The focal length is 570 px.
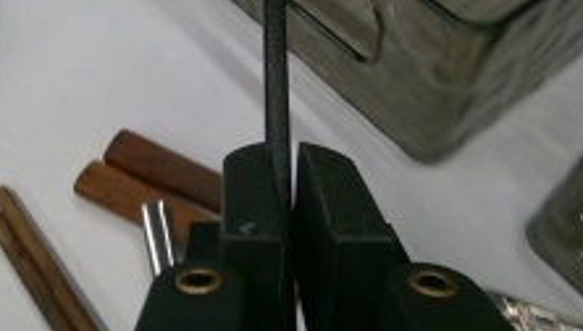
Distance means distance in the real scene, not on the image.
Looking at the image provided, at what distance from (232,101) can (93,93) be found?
0.064 meters

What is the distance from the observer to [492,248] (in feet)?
0.690

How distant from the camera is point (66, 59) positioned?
26.0 centimetres

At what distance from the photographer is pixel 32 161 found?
0.758 feet

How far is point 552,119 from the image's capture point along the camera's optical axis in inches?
9.36

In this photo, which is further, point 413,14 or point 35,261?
point 35,261

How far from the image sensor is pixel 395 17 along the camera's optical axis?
184 millimetres

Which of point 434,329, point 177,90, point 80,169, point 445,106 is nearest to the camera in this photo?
point 434,329

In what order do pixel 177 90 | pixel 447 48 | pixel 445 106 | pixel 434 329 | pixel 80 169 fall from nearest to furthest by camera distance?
pixel 434 329 → pixel 447 48 → pixel 445 106 → pixel 80 169 → pixel 177 90

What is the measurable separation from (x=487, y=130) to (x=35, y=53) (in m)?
0.206

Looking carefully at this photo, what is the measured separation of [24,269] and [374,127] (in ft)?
0.479

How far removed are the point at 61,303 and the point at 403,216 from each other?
127 mm

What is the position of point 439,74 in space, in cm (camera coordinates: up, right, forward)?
(2.9, 4.6, 18.6)

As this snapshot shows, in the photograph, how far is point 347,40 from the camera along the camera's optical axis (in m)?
0.215

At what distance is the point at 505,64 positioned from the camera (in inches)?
7.56

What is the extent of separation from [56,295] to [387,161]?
0.439 ft

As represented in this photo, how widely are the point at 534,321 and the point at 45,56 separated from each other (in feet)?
0.756

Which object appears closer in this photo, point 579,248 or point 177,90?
point 579,248

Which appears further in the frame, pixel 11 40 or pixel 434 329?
pixel 11 40

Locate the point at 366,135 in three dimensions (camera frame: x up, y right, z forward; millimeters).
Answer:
(12, 29, 235)

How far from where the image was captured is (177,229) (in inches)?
8.01

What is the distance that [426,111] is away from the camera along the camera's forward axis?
0.205 meters

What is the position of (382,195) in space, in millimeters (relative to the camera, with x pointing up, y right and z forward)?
(-11, 33, 221)
